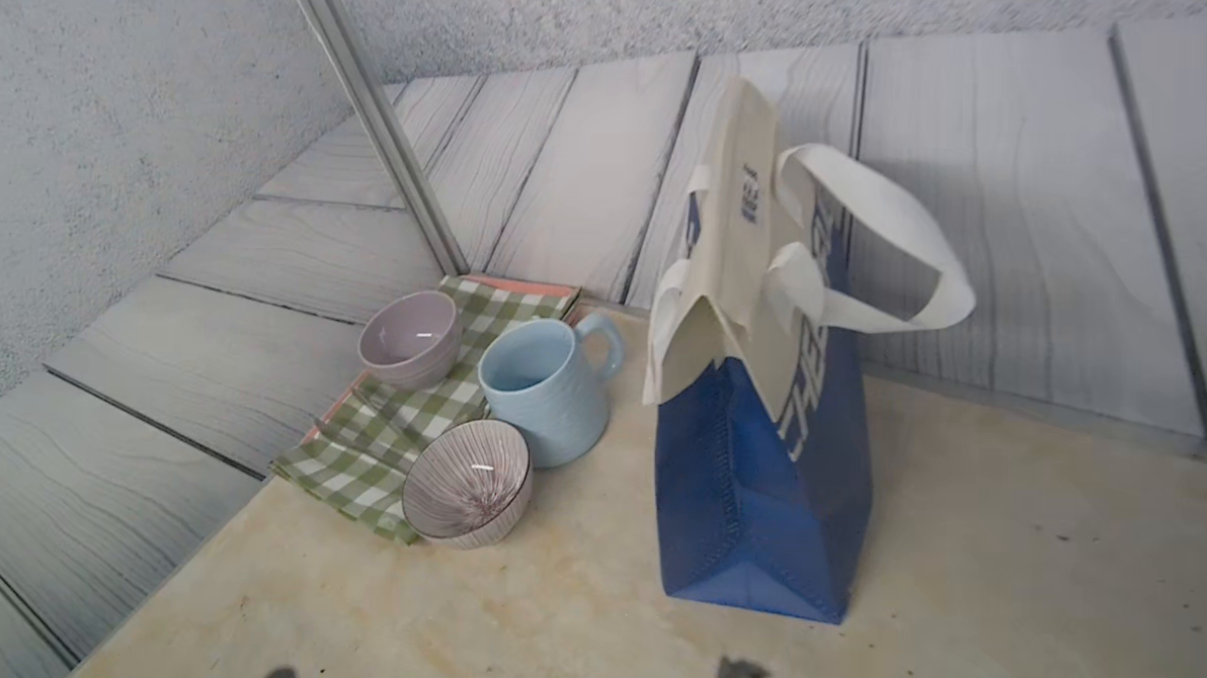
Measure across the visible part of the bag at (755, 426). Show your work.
Physical size ≈ 28.1 cm
Endpoints: (685, 598), (863, 165)
Size in the image = √((863 - 685)² + (598 - 165)²) = 468 px
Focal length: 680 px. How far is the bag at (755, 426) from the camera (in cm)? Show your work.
Depth = focal length · physical size / size in the image = 680 · 28.1 / 468 = 40.8 cm
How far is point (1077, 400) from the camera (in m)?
0.47
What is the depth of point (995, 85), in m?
0.40
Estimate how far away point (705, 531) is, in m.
0.43
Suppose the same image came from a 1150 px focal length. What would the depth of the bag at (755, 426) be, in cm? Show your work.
Depth = focal length · physical size / size in the image = 1150 · 28.1 / 468 = 69.0 cm
